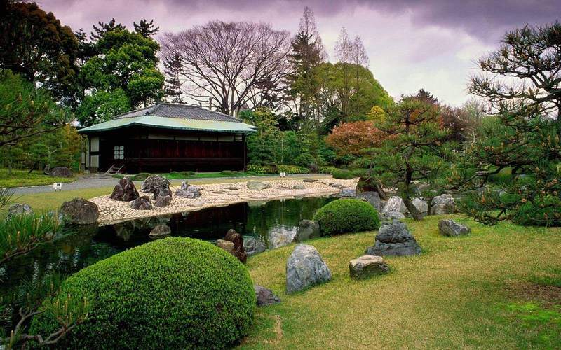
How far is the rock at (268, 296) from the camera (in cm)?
444.5
